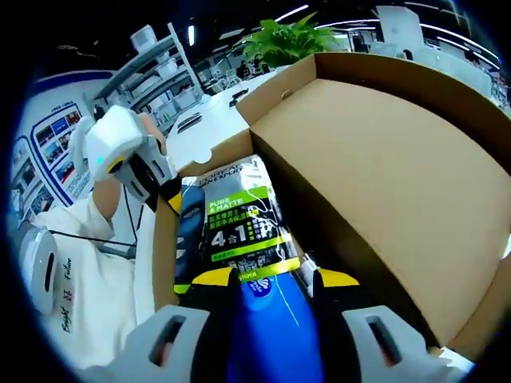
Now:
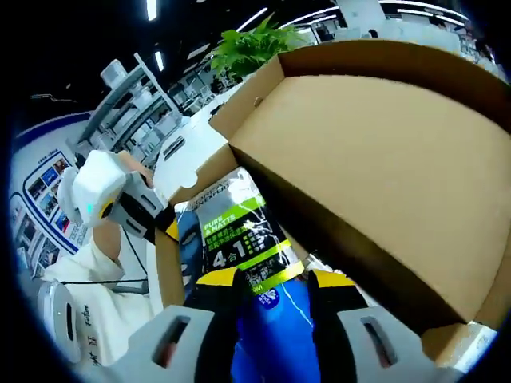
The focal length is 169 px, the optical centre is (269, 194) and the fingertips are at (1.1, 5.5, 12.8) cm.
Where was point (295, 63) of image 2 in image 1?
[328, 66]
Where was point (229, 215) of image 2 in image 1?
[236, 199]
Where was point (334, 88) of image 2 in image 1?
[361, 99]
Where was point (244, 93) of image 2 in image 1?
[275, 84]
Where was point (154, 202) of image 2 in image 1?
[164, 169]
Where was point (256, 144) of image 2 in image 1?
[278, 136]
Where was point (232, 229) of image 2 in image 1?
[237, 212]
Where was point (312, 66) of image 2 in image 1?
[344, 73]
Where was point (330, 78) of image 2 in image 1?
[359, 88]
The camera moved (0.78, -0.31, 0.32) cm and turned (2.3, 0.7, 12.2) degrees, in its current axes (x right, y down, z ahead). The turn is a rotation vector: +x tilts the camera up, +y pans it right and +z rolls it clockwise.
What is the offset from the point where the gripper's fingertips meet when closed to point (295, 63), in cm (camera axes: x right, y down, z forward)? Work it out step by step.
Match in image 1: (328, 66)
Lens distortion: too large to triangulate
Depth by eye: about 18.0 cm
Right of the camera: about 3.5 cm
Down from the camera: about -18.3 cm
Offset = (right, down, depth) - fingertips = (3.5, -18.3, 18.0) - (1.1, 5.5, 12.8) = (2.4, -23.8, 5.2) cm
Between the fingers? no
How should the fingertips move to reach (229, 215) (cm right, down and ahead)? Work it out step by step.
Match in image 1: (236, 199)
Lens distortion: small
Corrected for the turn = (236, 199) rotated by (-2.3, -0.7, -12.2) degrees = (236, 213)
Shift in x = 236 - 229 = 7 px, too small to triangulate
Depth by eye: about 17.2 cm
Right of the camera = (x - centre x) * depth / focal length = (229 - 269) * 17.2 / 169 = -4.1 cm
Down from the camera = (y - centre y) * depth / focal length = (215 - 194) * 17.2 / 169 = 2.1 cm
Offset = (right, down, depth) - fingertips = (-4.1, 2.1, 17.2) - (1.1, 5.5, 12.8) = (-5.2, -3.4, 4.4) cm
Between the fingers? no
